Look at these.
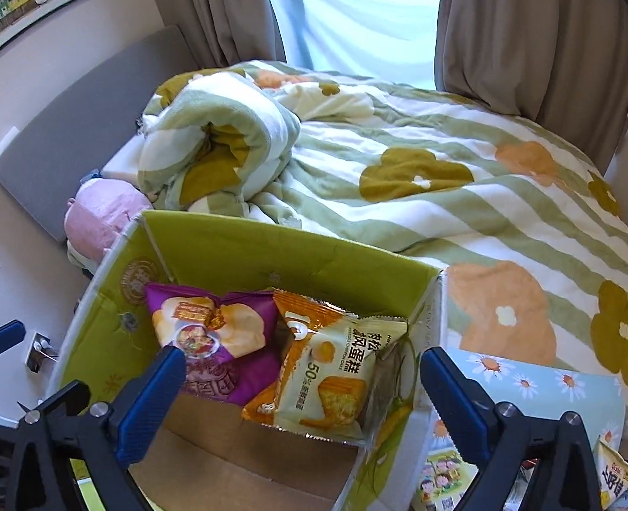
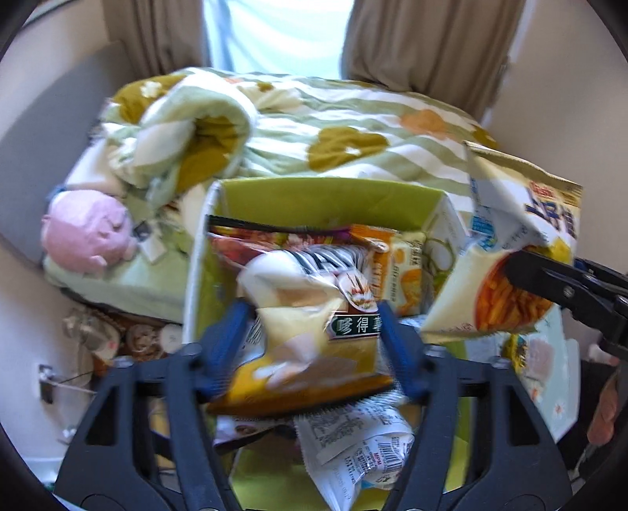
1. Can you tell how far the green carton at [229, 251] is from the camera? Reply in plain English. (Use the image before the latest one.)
In camera coordinates, the green carton at [229, 251] has a depth of 21.5cm.
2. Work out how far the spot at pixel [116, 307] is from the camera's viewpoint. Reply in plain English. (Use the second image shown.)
Judging by eye, the spot at pixel [116, 307] is 57.4cm from the camera.
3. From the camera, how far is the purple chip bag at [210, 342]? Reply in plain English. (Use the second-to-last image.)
Relative to the camera, the purple chip bag at [210, 342] sits at a depth of 18.9cm.
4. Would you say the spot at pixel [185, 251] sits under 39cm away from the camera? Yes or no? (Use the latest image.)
No
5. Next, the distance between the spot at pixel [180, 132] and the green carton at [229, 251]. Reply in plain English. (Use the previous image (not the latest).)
The green carton at [229, 251] lies at a distance from the spot at pixel [180, 132] of about 27.9cm.
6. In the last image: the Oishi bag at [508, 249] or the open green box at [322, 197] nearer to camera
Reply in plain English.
The Oishi bag at [508, 249] and the open green box at [322, 197] differ in depth, and the closer of them is the Oishi bag.
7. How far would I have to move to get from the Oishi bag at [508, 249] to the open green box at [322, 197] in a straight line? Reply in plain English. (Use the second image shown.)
From the Oishi bag at [508, 249] to the open green box at [322, 197] it is 17.9cm.
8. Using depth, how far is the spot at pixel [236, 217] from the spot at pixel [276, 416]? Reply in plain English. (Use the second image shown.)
A string stretched from the spot at pixel [236, 217] to the spot at pixel [276, 416] would measure 19.3cm.
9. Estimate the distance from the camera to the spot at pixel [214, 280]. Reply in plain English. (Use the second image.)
Seen from the camera, the spot at pixel [214, 280] lies at a depth of 19.6cm.
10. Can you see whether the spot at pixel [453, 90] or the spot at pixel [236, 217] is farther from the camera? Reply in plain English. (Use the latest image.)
Of the spot at pixel [453, 90] and the spot at pixel [236, 217], the camera is farther from the spot at pixel [453, 90].
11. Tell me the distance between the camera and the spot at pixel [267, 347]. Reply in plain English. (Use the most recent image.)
The distance from the camera to the spot at pixel [267, 347] is 8.9cm.
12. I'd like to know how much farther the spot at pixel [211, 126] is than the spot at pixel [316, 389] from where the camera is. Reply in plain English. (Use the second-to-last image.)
The camera's distance to the spot at pixel [211, 126] is greater than its distance to the spot at pixel [316, 389] by 23.0cm.
